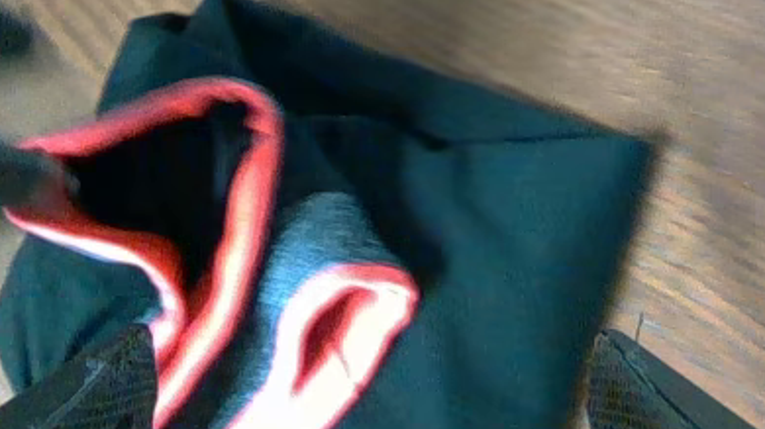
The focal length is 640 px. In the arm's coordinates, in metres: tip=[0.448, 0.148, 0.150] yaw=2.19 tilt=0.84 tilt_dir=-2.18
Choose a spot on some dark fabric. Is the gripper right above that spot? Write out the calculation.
Dark fabric: at (493, 187)
Where the gripper would land: (512, 379)
Gap right in the image ≈ -0.003 m
Gap up in the image ≈ 0.068 m
Image right, in the arm's axes = (cos(yaw), sin(yaw)) = (cos(2.19), sin(2.19)) = (-0.580, 0.814)
Image up, in the arm's axes = (-sin(yaw), cos(yaw)) = (-0.814, -0.580)
Move = gap right × image right + gap up × image up = -0.003 × (-0.580, 0.814) + 0.068 × (-0.814, -0.580) = (-0.054, -0.042) m
Goal = tip + move = (0.448, 0.148) + (-0.054, -0.042) = (0.394, 0.106) m
Distance to move = √((-0.054)² + (-0.042)²) = 0.068 m
Lined up (within 0.02 m)? 0.068 ≥ 0.02, so no
